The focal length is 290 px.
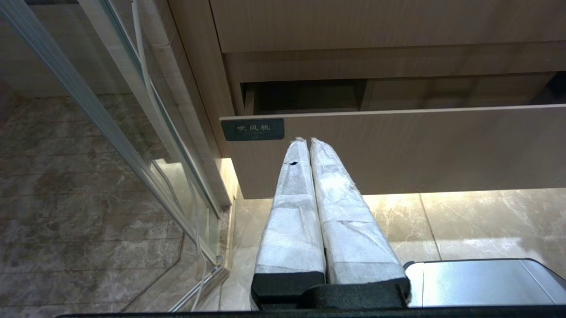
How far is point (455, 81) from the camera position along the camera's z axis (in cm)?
61.2

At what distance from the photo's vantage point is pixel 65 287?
74.8 cm

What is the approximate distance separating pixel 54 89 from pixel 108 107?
118.0 centimetres

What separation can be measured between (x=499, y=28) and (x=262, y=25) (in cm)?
39.4

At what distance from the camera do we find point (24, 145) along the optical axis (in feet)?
3.462

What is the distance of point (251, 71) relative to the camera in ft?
1.791

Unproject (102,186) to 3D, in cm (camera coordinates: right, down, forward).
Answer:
(-59.5, 6.7, 93.3)

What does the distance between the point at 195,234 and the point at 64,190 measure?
24.87 inches

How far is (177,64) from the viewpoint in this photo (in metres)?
0.456

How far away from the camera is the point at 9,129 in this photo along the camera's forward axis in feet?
3.658

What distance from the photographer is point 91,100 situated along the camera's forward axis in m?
0.294

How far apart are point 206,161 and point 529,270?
2.270 feet

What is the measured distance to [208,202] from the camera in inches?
29.31

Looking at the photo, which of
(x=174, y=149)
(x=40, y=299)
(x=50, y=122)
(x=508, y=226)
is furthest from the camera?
(x=50, y=122)

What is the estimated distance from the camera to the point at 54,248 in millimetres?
811

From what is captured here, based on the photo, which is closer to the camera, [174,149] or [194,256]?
[174,149]

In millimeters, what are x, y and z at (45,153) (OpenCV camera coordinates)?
(-865, -47, 1029)

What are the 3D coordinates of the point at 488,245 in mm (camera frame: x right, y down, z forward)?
(591, 230, 815)

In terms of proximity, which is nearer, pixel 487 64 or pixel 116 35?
pixel 116 35

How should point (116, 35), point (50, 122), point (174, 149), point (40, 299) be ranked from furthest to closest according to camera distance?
point (50, 122) > point (40, 299) > point (174, 149) > point (116, 35)

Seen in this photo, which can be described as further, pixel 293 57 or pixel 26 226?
pixel 26 226

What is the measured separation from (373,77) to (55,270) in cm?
94.9

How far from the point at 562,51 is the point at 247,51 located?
575mm
